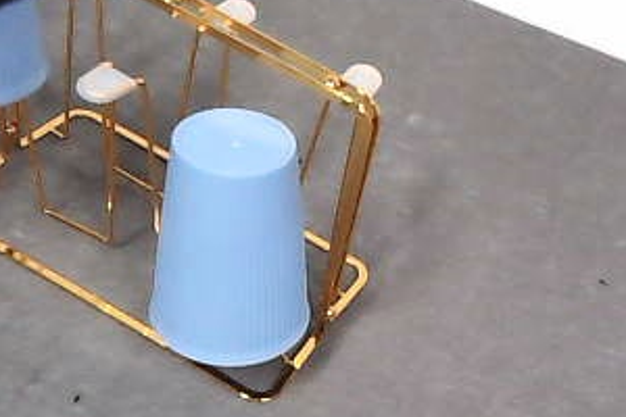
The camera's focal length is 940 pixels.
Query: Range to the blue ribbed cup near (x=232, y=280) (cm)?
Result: Approx. 44.0 cm
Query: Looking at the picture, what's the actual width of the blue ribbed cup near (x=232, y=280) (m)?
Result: Approx. 0.066 m
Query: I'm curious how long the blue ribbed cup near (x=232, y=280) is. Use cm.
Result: Approx. 12.6 cm
